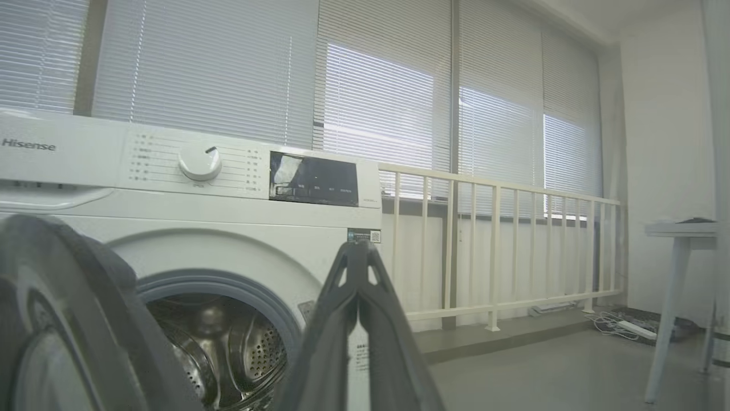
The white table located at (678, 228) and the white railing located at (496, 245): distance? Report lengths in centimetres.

73.2 centimetres or so.

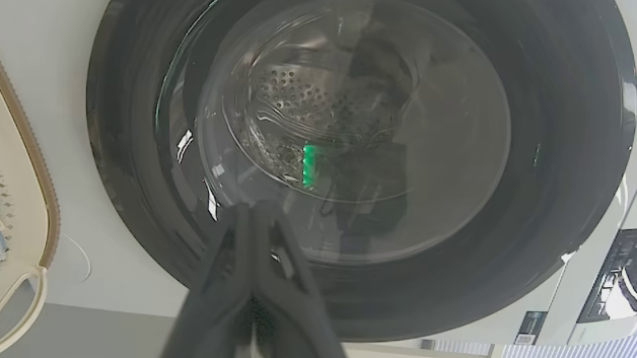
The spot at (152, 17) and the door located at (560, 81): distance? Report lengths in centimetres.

32.2 centimetres or so.

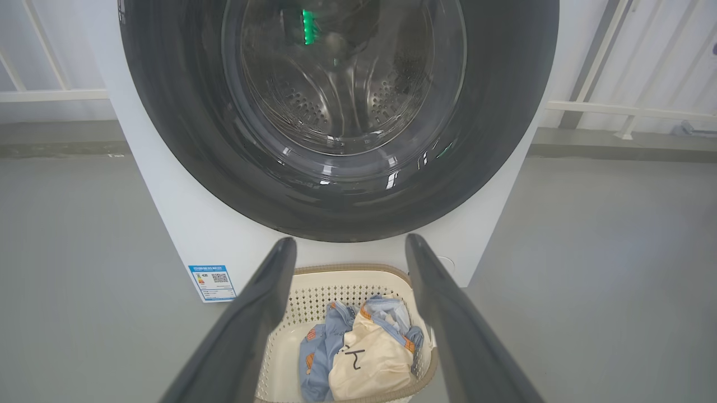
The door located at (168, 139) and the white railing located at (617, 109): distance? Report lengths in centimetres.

169.7 centimetres or so.

